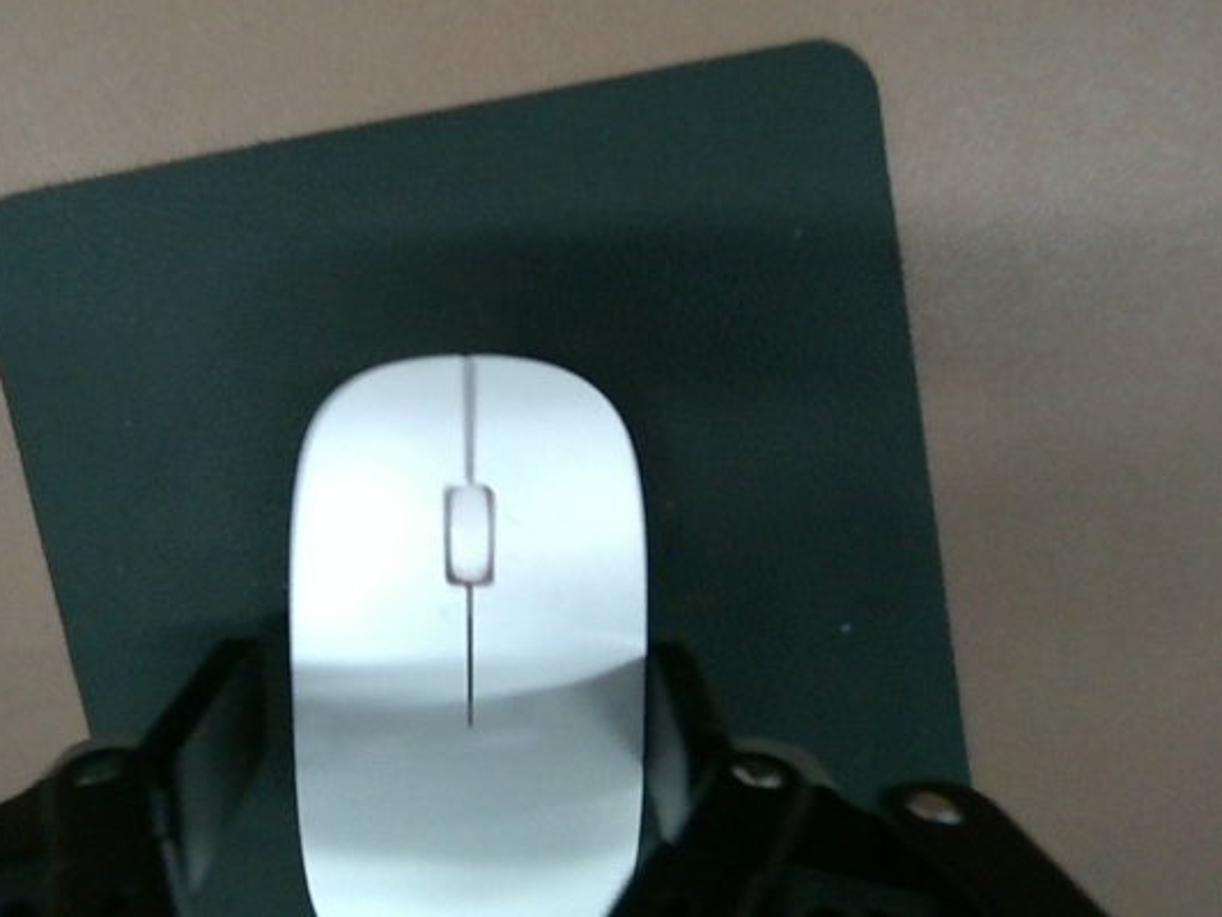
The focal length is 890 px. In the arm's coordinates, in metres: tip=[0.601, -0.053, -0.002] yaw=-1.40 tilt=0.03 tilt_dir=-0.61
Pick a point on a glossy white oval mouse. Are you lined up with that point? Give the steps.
Glossy white oval mouse: pixel (472, 630)
Going straight down, the gripper lands at: (452, 712)
Error right in the picture ~ 0.004 m
Error up in the picture ~ 0.024 m
Picture right, in the arm's axes = (cos(yaw), sin(yaw)) = (cos(-1.40), sin(-1.40)) = (0.170, -0.985)
Picture up, in the arm's axes = (-sin(yaw), cos(yaw)) = (0.985, 0.170)
Move = error right * picture right + error up * picture up = 0.004 * (0.170, -0.985) + 0.024 * (0.985, 0.170) = (0.024, 0.000) m
Goal = tip + move = (0.601, -0.053) + (0.024, 0.000) = (0.625, -0.053) m
Length of the move = sqrt(0.024**2 + 0.000**2) = 0.024 m
Lined up (within 0.02 m)? 0.024 >= 0.02, so no
